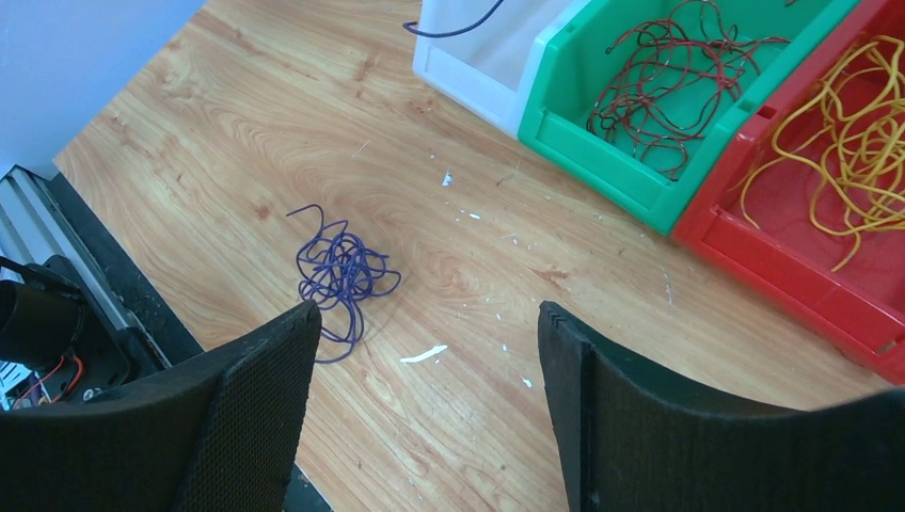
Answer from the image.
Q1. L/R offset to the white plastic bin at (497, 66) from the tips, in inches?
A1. right: 1.9 inches

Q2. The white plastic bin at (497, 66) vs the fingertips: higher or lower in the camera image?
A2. higher

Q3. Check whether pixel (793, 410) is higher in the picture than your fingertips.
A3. no

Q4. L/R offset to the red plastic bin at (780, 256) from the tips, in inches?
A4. right: 6.7 inches

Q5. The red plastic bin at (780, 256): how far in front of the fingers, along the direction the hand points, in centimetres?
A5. about 6.4 centimetres

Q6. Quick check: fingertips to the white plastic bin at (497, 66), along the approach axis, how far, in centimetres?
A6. about 29.4 centimetres

